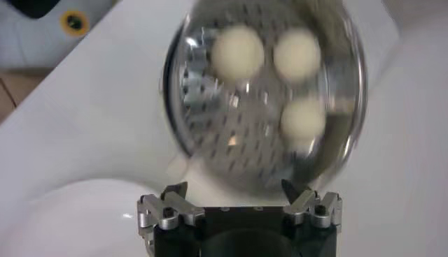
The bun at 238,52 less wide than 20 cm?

yes

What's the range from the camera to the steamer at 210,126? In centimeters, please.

about 33.2 cm

